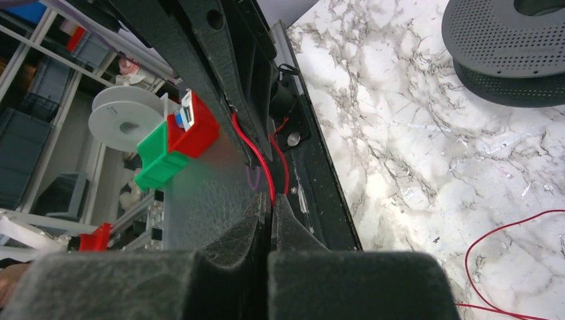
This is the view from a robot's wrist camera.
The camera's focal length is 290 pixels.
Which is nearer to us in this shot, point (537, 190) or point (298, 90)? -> Point (537, 190).
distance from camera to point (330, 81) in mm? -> Approximately 554 millimeters.
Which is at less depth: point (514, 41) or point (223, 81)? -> Point (223, 81).
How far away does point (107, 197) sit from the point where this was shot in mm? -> Approximately 2035 millimeters.
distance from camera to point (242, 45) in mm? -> Approximately 179 millimeters.
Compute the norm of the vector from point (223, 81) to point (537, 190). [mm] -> Approximately 338 millimeters.
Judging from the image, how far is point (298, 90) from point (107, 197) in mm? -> Approximately 1967 millimeters.
